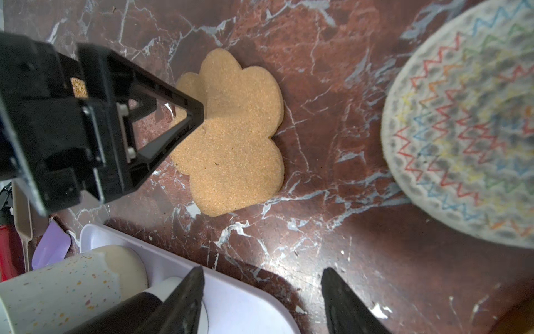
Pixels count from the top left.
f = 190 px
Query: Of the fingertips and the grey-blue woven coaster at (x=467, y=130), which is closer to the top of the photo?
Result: The grey-blue woven coaster at (x=467, y=130) is nearer the top of the photo than the fingertips.
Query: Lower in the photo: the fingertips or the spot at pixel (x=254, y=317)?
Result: The spot at pixel (x=254, y=317) is lower in the photo.
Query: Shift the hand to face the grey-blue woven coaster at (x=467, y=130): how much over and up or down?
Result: The gripper is lined up with the grey-blue woven coaster once it moves 10.2cm to the right and 6.2cm up.
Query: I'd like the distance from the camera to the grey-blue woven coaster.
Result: The z-distance from the camera to the grey-blue woven coaster is 9.1cm.
